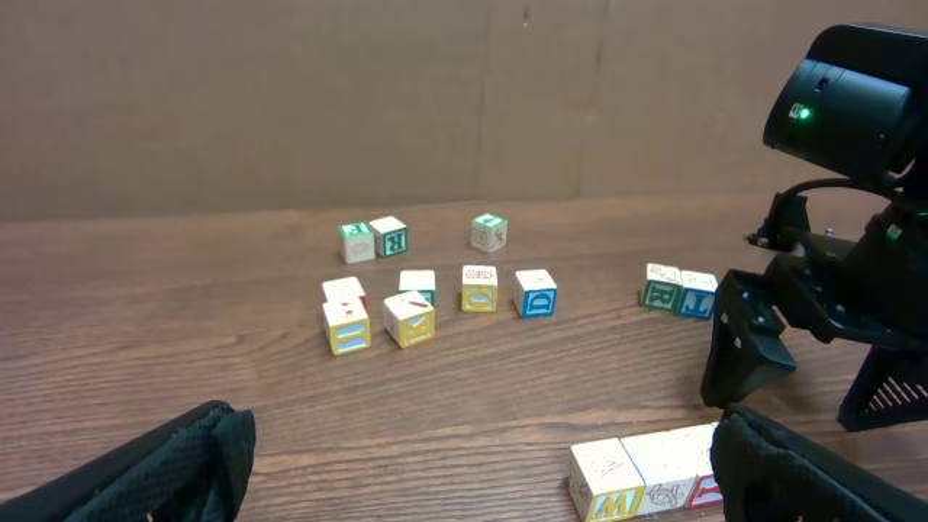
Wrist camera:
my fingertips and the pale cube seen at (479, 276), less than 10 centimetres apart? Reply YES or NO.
NO
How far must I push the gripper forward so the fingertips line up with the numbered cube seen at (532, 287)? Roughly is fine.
It's 28 centimetres.
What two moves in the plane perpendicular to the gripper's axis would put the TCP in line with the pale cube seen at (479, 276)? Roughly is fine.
Aligning the claw with the pale cube seen at (479, 276) in the gripper's frame takes 1 centimetre to the right and 12 centimetres down.
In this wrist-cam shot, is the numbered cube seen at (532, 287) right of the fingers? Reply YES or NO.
YES
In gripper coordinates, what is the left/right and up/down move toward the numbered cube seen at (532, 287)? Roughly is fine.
Move 6 centimetres to the right and 13 centimetres down.
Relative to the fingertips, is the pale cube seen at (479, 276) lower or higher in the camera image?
The pale cube seen at (479, 276) is higher in the camera image.
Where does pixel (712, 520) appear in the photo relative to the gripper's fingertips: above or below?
In the photo, pixel (712, 520) is below the gripper's fingertips.
